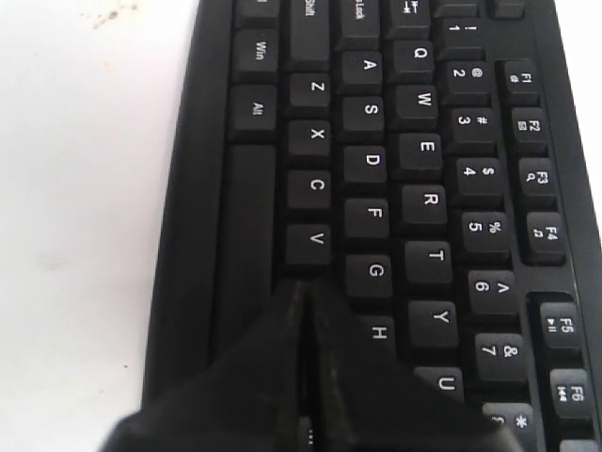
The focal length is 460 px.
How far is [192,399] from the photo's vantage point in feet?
0.204

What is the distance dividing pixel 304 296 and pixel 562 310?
88 mm

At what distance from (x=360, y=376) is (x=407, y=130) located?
11.2 centimetres

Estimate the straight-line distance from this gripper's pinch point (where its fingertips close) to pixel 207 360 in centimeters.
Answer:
3.9

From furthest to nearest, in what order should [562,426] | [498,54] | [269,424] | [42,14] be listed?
[42,14]
[498,54]
[562,426]
[269,424]

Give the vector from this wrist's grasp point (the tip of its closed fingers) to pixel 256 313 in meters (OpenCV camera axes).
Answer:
(-0.015, -0.001, 0.024)

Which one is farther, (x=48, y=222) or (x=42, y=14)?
(x=42, y=14)

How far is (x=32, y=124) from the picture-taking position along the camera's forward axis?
0.184m

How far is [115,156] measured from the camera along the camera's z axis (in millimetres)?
179

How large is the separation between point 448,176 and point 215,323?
0.091m

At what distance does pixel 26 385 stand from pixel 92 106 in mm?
104

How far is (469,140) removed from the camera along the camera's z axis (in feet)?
0.527

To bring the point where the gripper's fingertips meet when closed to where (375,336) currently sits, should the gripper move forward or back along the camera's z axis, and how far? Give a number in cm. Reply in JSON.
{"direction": "forward", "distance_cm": 2.1}

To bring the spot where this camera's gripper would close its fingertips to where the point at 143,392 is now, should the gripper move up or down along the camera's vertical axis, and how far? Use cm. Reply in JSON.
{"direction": "down", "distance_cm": 2.4}

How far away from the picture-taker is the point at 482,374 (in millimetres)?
136

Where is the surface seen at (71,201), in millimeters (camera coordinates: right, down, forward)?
(-85, -2, 174)

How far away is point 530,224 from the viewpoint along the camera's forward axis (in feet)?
0.493

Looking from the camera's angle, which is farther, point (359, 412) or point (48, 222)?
point (48, 222)

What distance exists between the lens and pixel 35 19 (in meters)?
0.200

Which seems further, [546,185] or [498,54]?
[498,54]

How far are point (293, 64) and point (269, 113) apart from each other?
0.022 metres

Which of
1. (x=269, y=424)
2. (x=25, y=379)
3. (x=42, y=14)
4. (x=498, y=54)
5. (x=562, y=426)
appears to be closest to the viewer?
(x=269, y=424)

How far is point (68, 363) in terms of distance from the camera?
0.156 metres

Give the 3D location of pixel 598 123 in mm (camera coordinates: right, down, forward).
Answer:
(117, -33, 183)

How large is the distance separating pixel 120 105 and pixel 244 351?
0.457 ft

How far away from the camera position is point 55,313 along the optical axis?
0.161 metres

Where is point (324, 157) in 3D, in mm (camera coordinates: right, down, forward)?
(8, -17, 159)
